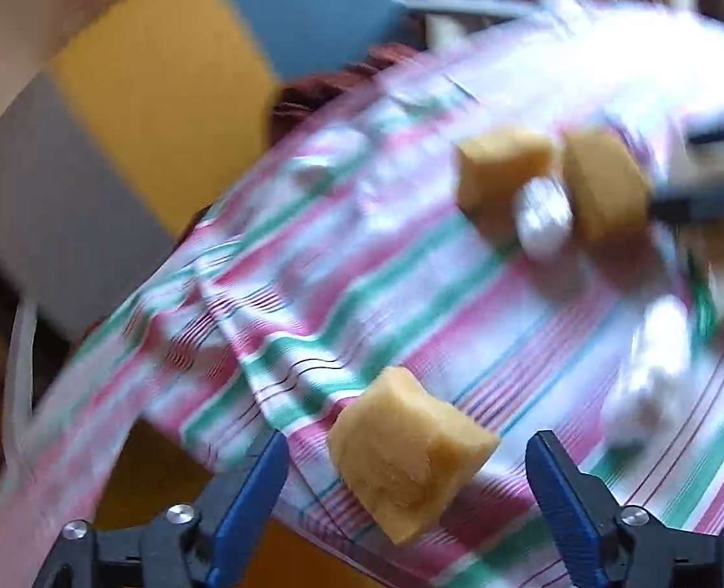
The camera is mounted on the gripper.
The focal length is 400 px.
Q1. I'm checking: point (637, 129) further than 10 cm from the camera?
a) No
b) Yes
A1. b)

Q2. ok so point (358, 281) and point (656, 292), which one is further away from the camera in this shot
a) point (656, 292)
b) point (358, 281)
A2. b)

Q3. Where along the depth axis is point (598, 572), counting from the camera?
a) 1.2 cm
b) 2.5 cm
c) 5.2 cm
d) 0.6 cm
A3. c)

